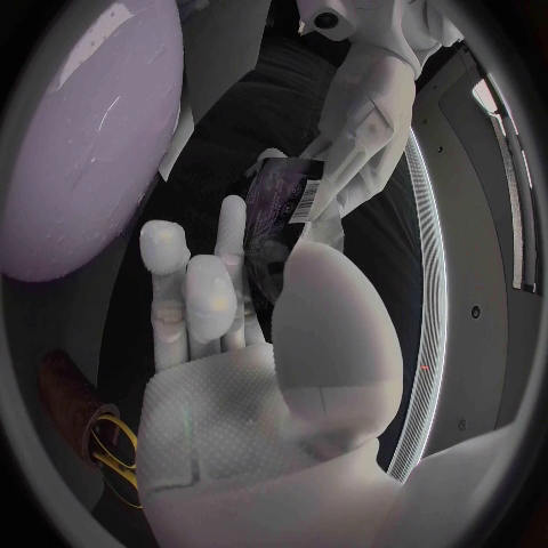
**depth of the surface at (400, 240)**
94.8 cm

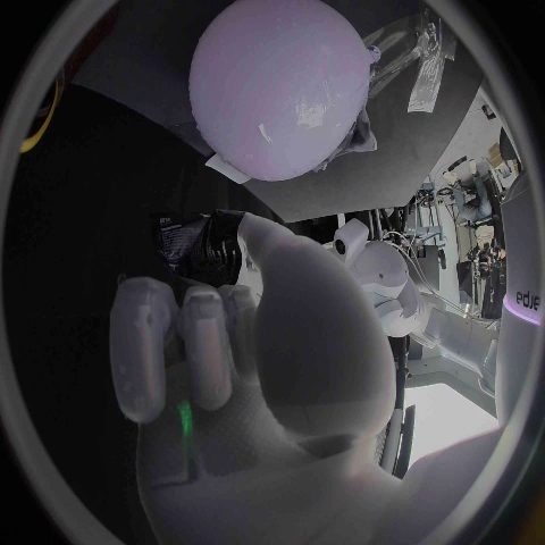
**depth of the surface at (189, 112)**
18.9 cm

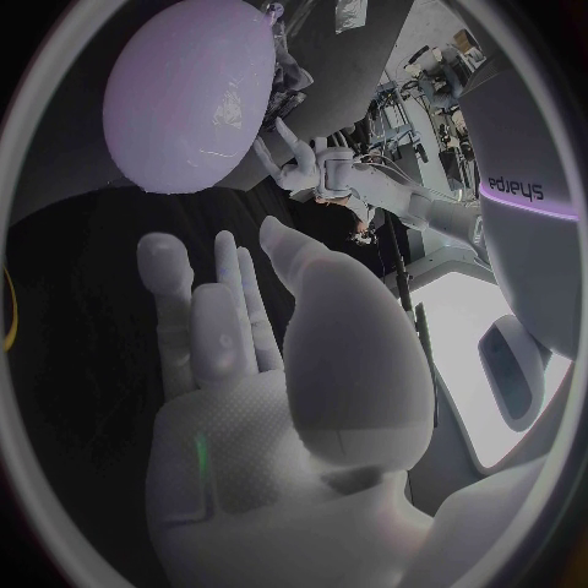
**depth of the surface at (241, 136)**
11.8 cm

